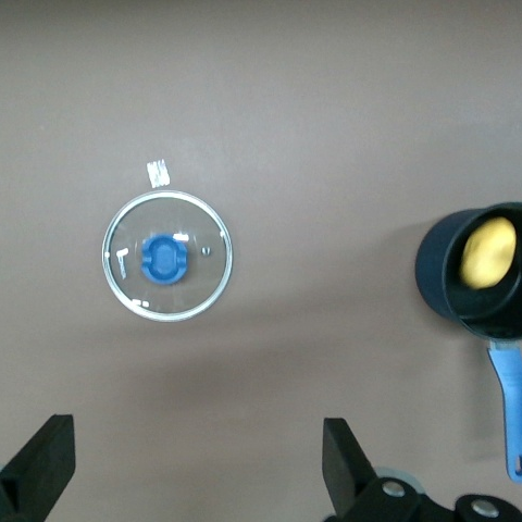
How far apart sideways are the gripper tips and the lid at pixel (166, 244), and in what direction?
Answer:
It comes to 6.3cm left.
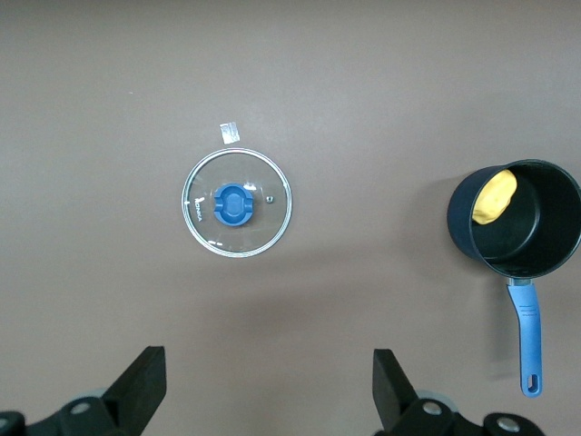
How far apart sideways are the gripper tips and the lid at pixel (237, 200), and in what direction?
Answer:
It comes to 7.0cm left.
